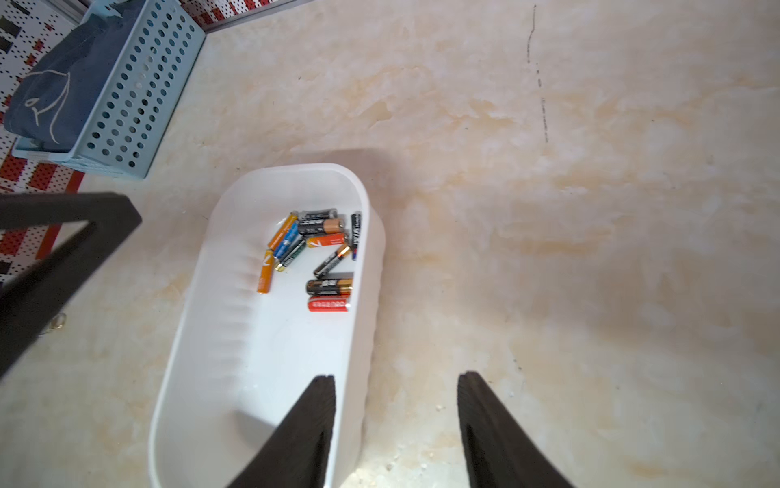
Distance from the claw tips to the red battery @ [321, 303] is estimated at 170mm.
